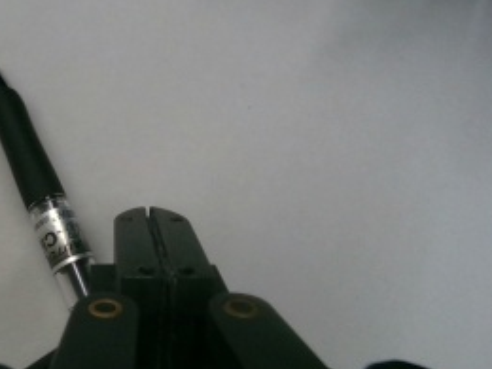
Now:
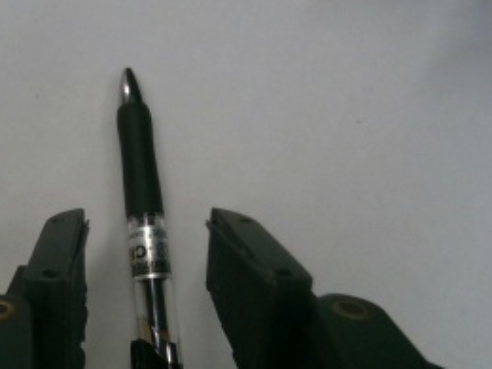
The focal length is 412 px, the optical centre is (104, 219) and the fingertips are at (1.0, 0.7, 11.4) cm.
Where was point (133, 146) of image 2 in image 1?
[11, 132]
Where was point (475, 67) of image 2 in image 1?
[359, 56]
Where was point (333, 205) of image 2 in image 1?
[226, 193]
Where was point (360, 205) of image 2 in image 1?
[253, 192]
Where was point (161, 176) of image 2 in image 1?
[53, 161]
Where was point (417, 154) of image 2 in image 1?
[308, 138]
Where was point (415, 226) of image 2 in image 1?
[308, 211]
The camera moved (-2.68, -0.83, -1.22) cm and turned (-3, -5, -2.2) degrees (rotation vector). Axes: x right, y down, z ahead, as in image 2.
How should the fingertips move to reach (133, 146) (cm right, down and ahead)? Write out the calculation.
Match in image 1: (11, 132)
Lens distortion: small
Without the rotation = (11, 132) rotated by (3, 5, 2.2) degrees = (51, 108)
Shift in x = 51 − 133 = -82 px
Pixels from centre = 51 − 104 = -53 px
Depth = (focal length × move right − pixels from centre × move ahead) / shift = (412 × (-2.68) − (-53) × (-1.22)) / (-82) = (-1104.16 − 64.66) / (-82) = -1168.82 / (-82) = 14.3 cm
Right of the camera = (x − centre x) × depth / focal length = (133 − 104) × 14.3 / 412 = 1.0 cm
Down from the camera = (y − centre y) × depth / focal length = (146 − 219) × 14.3 / 412 = -2.5 cm
From the fingertips = (right, down, depth) − fingertips = (1.0, -2.5, 14.3) − (1.0, 0.7, 11.4) = (0.0, -3.2, 2.9) cm
Is that point where the fingertips would close? no
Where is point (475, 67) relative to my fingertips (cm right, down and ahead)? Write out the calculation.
Match in image 1: (359, 56)
Lens distortion: small
Without the rotation = (359, 56) rotated by (3, 5, 2.2) degrees = (426, 31)
Shift in x = 426 − 475 = -49 px
Pixels from centre = 426 − 104 = 322 px
Depth = (focal length × move right − pixels from centre × move ahead) / shift = (412 × (-2.68) − 322 × (-1.22)) / (-49) = (-1104.16 − (-392.84)) / (-49) = -711.32 / (-49) = 14.5 cm
Right of the camera ≈ 13.2 cm
Down from the camera ≈ -5.4 cm
From the fingertips = (right, down, depth) − fingertips = (13.2, -5.4, 14.5) − (1.0, 0.7, 11.4) = (12.2, -6.1, 3.1) cm
Is that point where the fingertips would close? no
